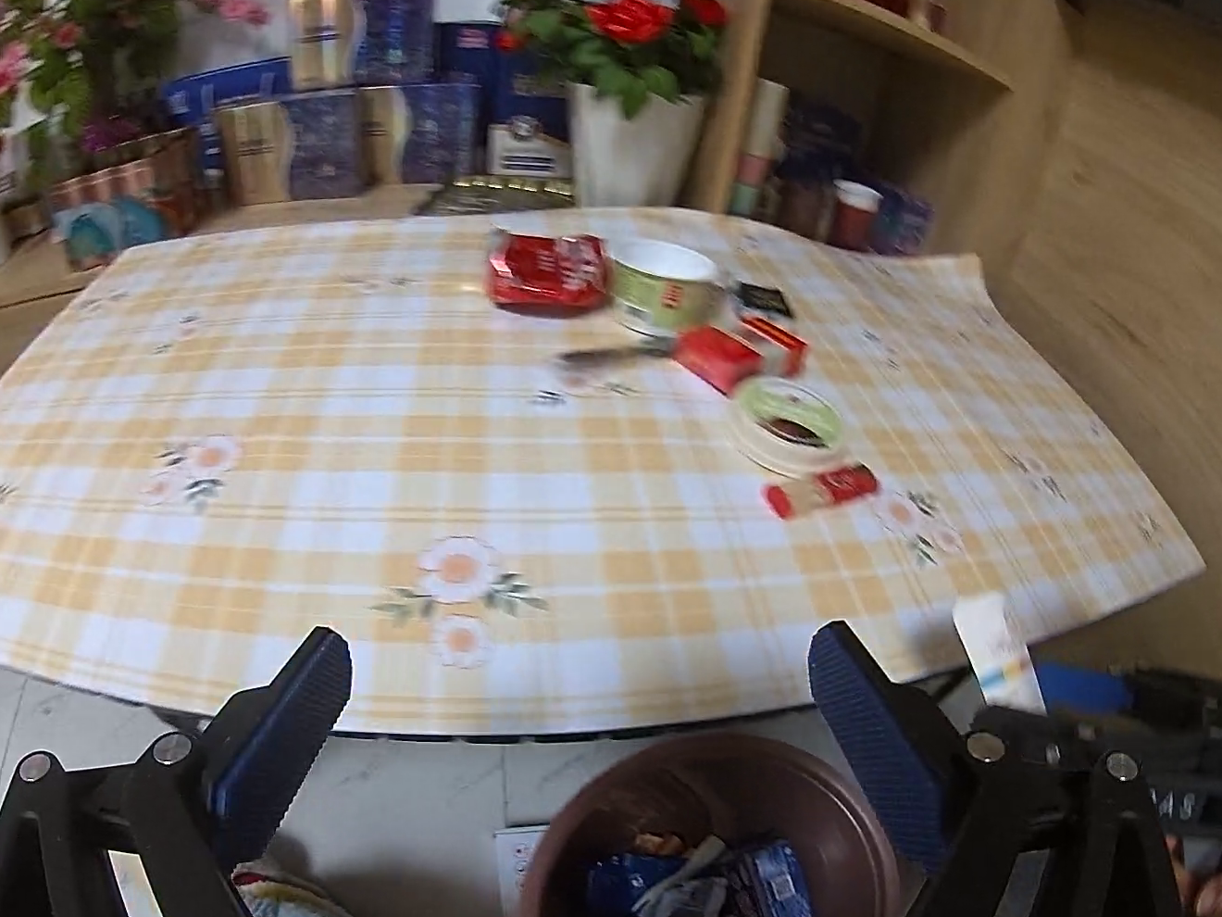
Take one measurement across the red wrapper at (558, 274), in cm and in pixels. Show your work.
Physical size: about 9.5 cm
Edges: (487, 270), (609, 278)
Size in the image = sqrt((609 - 487)^2 + (278 - 270)^2) = 122 px
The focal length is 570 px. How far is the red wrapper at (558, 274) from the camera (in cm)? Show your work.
Depth = focal length * physical size / size in the image = 570 * 9.5 / 122 = 44.4 cm
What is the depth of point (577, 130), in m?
0.63
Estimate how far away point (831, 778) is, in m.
0.34
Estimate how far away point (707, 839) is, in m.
0.40
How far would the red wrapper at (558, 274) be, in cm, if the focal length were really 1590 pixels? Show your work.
Depth = focal length * physical size / size in the image = 1590 * 9.5 / 122 = 123.8 cm
